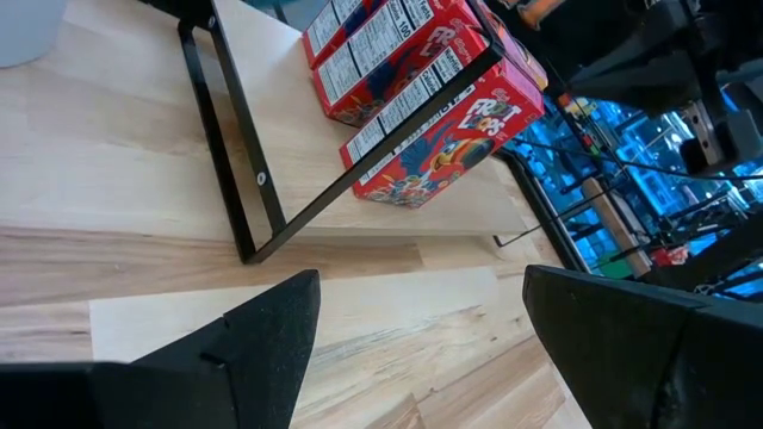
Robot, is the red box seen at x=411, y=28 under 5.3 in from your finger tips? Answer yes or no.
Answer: No.
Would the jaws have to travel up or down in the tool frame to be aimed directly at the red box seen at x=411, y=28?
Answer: Up.
